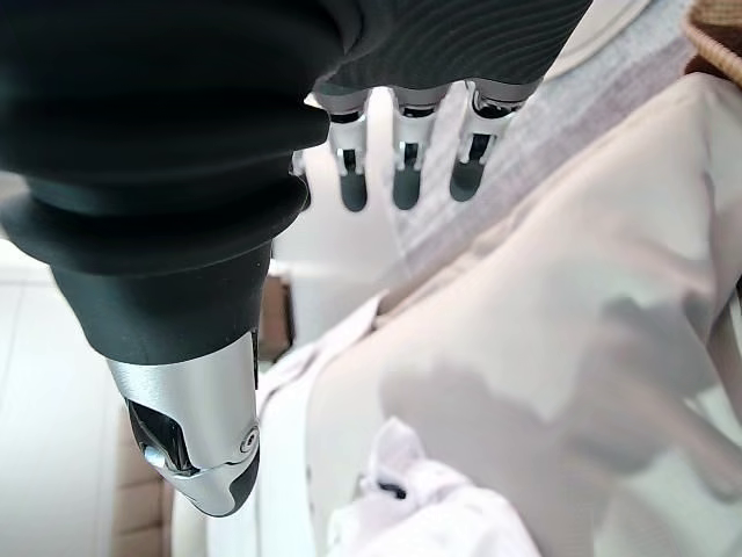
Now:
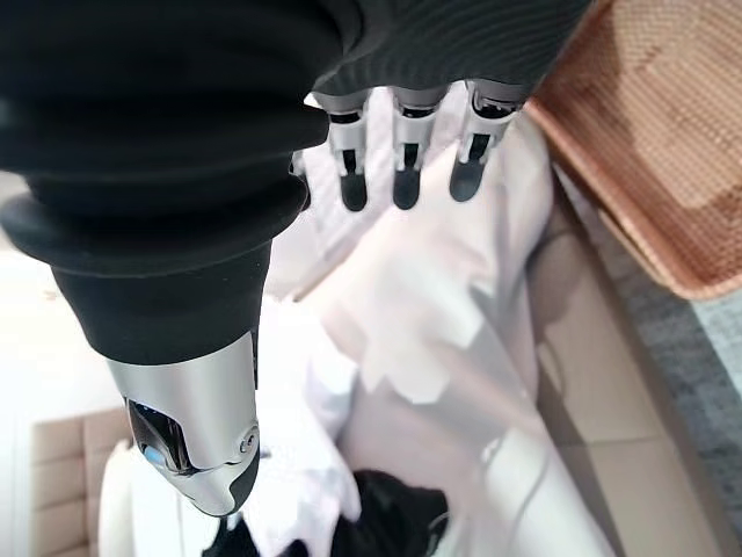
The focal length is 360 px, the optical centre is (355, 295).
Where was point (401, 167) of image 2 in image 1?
on the gripper
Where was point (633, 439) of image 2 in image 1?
out of view
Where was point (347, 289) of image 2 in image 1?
[494, 295]
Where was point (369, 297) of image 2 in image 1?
[529, 307]
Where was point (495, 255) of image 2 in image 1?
[708, 261]
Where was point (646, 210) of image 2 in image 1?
out of view
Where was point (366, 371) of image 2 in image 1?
[531, 401]
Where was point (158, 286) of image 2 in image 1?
on the gripper
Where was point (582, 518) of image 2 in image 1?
out of view
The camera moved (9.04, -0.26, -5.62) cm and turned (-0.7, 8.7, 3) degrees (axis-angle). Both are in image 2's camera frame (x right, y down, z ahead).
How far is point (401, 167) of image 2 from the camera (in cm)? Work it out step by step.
Match in image 1: it moves with the camera, so can't triangulate
Depth ≈ 15.7 cm
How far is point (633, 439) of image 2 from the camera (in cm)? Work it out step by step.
Match in image 1: out of view, so can't triangulate
Depth ≈ 34.5 cm
